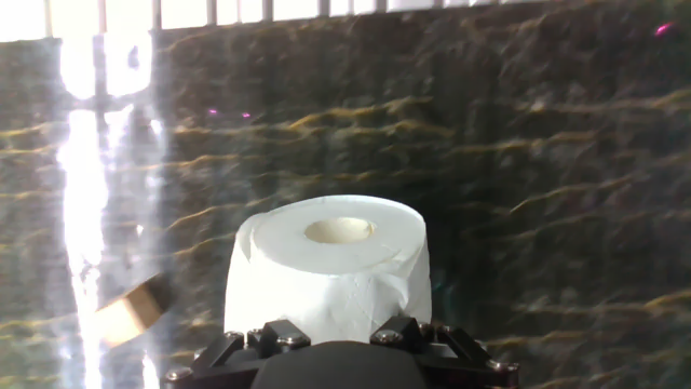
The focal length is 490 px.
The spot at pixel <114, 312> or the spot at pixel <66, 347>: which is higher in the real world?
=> spot at pixel <114, 312>
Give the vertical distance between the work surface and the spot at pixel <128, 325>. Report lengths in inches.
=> 1.2
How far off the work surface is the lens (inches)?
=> 14.2
